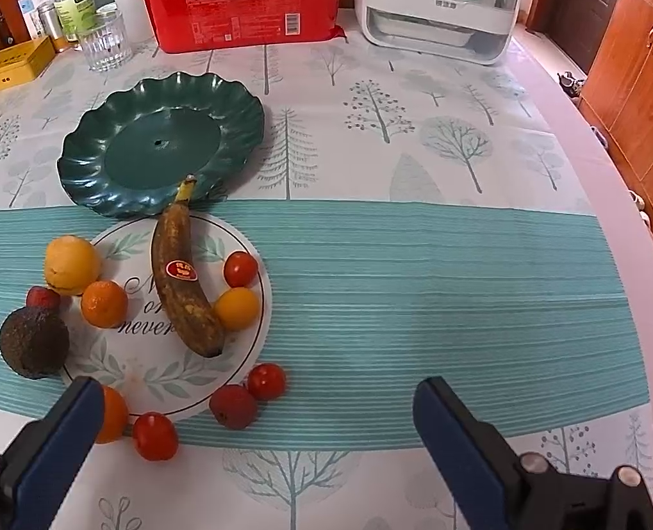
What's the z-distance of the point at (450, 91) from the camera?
499 mm

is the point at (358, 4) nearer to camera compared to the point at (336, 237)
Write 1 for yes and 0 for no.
0

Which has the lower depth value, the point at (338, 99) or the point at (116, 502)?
the point at (116, 502)

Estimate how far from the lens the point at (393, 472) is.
255 mm

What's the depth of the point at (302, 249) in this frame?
347 mm

